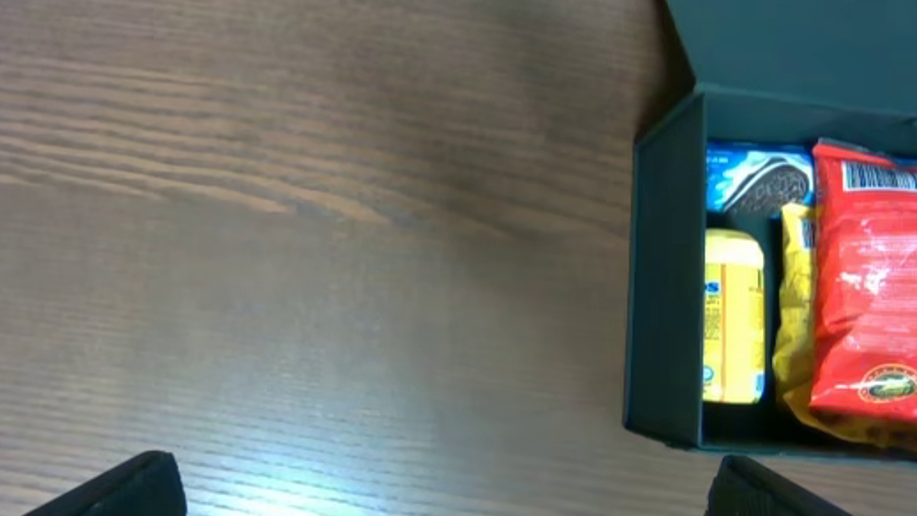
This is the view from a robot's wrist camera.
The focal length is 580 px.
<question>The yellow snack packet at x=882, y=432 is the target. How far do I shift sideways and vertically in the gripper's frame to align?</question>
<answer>right 246 millimetres / down 142 millimetres</answer>
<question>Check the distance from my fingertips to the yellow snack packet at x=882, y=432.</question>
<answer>335 millimetres</answer>
